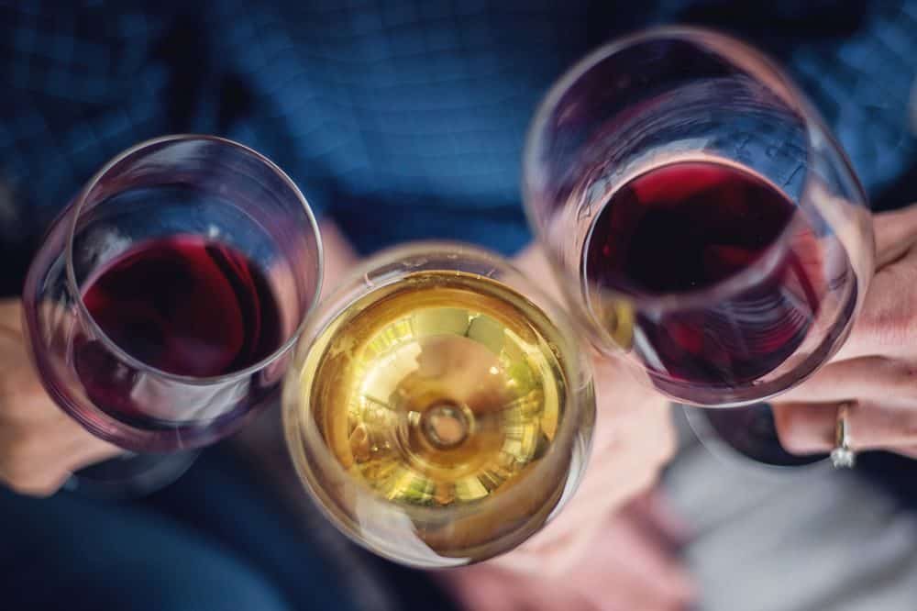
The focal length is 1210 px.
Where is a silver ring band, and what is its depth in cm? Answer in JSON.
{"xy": [843, 439], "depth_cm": 38.0}
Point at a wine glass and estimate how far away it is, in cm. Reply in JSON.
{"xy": [699, 221], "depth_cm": 34.6}
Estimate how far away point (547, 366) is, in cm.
34.6
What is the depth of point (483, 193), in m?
0.489
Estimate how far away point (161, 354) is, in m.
0.358
